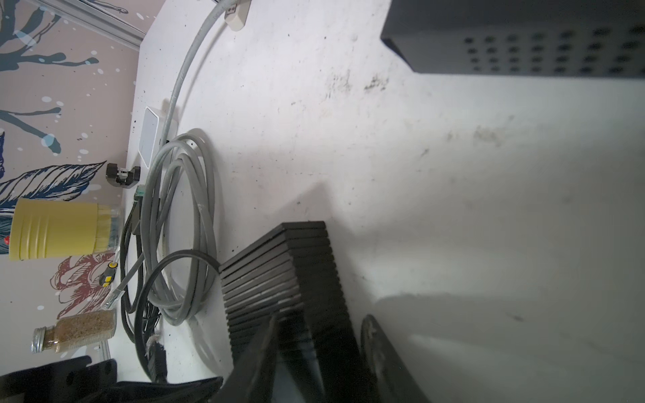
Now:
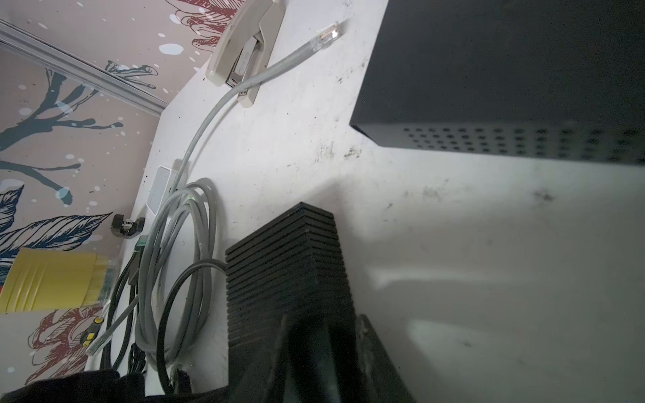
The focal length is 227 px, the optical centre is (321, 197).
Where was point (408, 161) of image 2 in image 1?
[455, 92]
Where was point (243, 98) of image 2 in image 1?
[231, 18]
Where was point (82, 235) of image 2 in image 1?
[79, 185]
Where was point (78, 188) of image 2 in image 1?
[64, 135]
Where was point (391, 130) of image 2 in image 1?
[443, 44]
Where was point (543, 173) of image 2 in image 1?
out of view
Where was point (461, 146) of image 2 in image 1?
[545, 66]
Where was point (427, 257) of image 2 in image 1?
[474, 216]
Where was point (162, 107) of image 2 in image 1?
[140, 38]
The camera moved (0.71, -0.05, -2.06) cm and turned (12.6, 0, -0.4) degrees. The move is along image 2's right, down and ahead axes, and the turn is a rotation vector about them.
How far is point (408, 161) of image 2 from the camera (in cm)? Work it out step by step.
Same point in image 1: (455, 92)
Lens distortion: small
Without the rotation = (455, 92) rotated by (-12.6, 0, 0.4) degrees = (446, 149)
Shift in x = 446 - 408 = 38 px
Pixels from centre = 446 - 321 = 125 px
Depth = (focal length × move right - pixels from centre × move ahead) / shift = (227 × 0.71 - 125 × (-2.06)) / 38 = (161.17 - (-257.5)) / 38 = 418.67 / 38 = 11.0 cm
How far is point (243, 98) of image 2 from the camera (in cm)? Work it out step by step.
Same point in image 1: (231, 18)
Lens distortion: small, but non-square pixels can throw off triangulation
Estimated depth ≈ 24.5 cm
